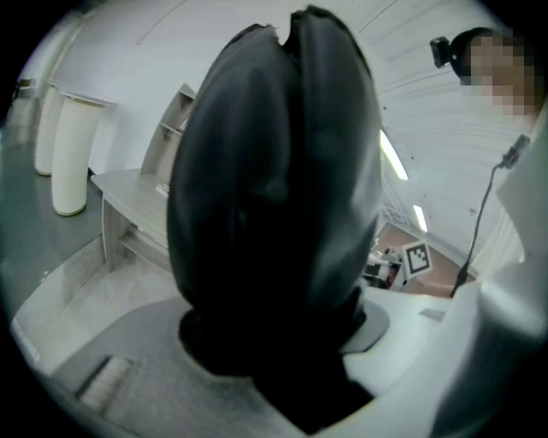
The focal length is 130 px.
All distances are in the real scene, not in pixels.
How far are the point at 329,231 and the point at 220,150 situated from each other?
0.259 ft

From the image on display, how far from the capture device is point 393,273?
0.191 meters

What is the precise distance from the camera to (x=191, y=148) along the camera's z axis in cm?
6.2

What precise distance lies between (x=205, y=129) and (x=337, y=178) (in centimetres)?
8.3

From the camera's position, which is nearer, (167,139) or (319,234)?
(319,234)

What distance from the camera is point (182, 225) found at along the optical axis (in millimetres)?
68

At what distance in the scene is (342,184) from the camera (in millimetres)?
70

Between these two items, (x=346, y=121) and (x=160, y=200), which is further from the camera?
(x=160, y=200)

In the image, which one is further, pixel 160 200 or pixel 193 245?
pixel 160 200

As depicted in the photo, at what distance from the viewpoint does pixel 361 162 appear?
6.7cm

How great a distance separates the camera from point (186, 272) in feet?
0.230

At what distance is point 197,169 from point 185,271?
0.065m

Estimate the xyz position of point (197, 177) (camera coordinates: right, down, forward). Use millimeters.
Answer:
(-48, -24, 67)

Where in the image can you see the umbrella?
(274,187)

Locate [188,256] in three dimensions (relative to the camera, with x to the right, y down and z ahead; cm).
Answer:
(-5.6, 2.3, 6.9)

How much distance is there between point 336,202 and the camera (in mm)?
73

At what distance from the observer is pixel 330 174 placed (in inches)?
2.74

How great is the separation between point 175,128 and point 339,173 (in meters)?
1.020
